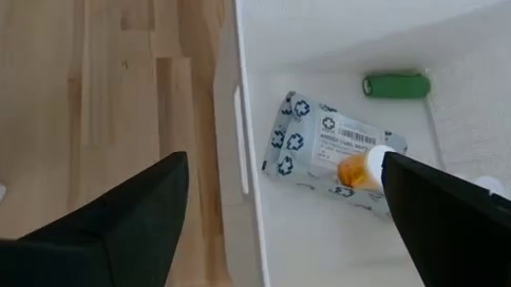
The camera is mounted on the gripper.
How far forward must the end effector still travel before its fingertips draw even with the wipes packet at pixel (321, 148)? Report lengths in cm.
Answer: Approximately 28.0 centimetres
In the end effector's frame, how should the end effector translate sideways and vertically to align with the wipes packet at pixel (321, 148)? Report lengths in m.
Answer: 0.066 metres to the right and 0.141 metres down
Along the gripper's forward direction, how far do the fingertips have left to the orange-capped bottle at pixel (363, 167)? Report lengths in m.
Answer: Approximately 0.220 metres
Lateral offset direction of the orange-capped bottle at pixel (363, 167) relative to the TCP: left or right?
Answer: Right
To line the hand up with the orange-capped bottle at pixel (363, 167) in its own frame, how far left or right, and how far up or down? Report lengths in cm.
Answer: 10.0 centimetres to the right and 13.2 centimetres down
